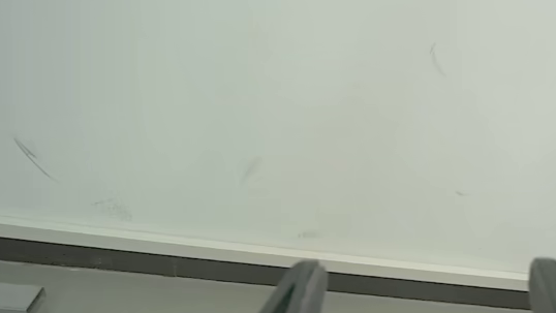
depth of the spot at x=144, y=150 70.4 centimeters
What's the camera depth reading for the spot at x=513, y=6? 53.9 centimeters
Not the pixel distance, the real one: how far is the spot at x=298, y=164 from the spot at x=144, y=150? 19.1 centimeters
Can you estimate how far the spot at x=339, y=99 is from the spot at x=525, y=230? 32.9 centimeters
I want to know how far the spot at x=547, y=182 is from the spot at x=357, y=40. 31.5 centimeters
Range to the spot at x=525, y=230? 66.9 centimeters
